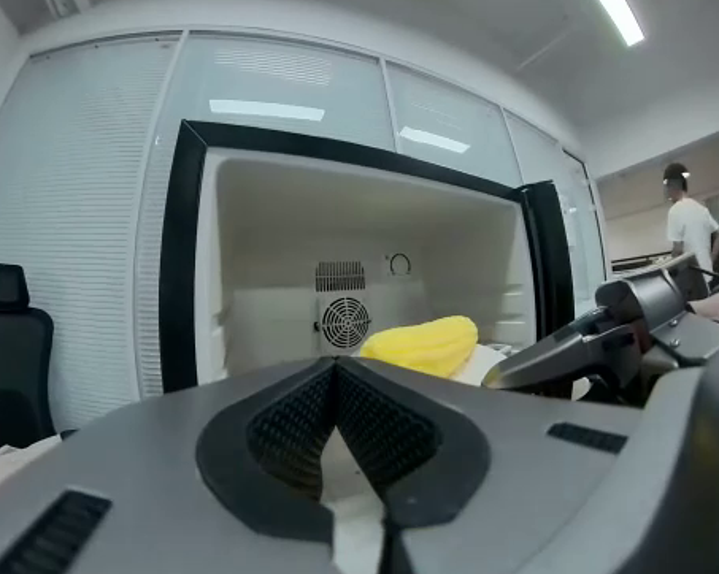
viewer distance to the round fan vent seen at (343,319) = 36.6 centimetres
measured depth of the surface at (396,130) = 99.2 centimetres
the surface at (465,149) camera range = 118.0 centimetres
camera range to the surface at (461,221) = 31.0 centimetres
